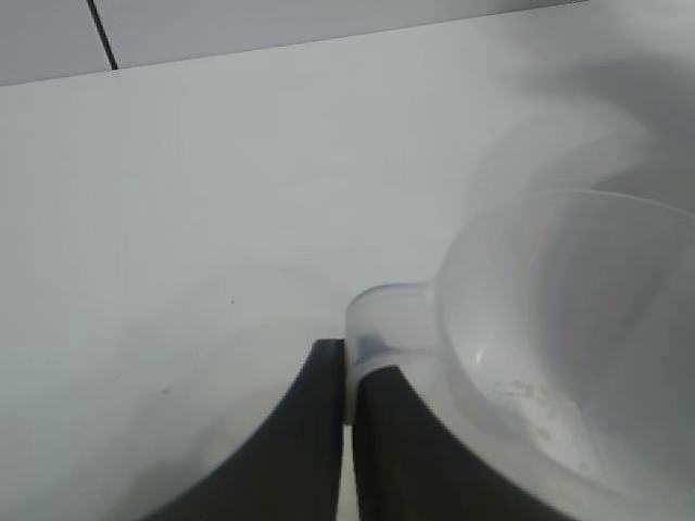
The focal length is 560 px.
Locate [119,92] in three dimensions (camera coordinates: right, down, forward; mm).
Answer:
(-130, -83, 313)

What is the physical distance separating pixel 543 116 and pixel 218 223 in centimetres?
18.4

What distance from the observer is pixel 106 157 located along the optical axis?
27.8cm

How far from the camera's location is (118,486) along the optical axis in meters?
0.181

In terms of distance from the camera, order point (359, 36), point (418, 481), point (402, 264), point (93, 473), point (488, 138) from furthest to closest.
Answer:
1. point (359, 36)
2. point (488, 138)
3. point (402, 264)
4. point (93, 473)
5. point (418, 481)

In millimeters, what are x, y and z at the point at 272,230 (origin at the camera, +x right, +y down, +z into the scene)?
(-37, -6, 251)

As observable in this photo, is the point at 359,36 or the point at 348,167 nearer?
the point at 348,167

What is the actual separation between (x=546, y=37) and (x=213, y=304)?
0.911 feet

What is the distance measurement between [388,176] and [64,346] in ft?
0.520

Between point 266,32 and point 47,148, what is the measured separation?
14.1 cm

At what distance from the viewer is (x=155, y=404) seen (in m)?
0.199

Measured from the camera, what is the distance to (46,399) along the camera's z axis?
7.82 inches

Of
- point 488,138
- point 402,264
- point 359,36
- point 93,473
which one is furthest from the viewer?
point 359,36

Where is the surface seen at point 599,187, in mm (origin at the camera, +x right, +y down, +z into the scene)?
(119, -27, 273)

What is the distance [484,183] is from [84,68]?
0.234 metres

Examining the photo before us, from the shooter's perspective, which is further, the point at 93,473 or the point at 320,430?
the point at 93,473

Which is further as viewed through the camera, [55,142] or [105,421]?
[55,142]

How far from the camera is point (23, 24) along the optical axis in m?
0.293

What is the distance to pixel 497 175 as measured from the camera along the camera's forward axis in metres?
0.279

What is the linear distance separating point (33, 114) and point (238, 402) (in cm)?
20.2

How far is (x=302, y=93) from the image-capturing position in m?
0.318

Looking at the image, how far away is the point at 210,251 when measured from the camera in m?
0.242

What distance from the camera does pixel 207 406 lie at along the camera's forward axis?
199 millimetres
